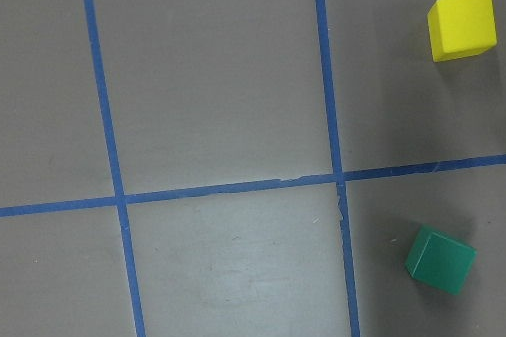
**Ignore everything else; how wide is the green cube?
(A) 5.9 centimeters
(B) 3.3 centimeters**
(A)

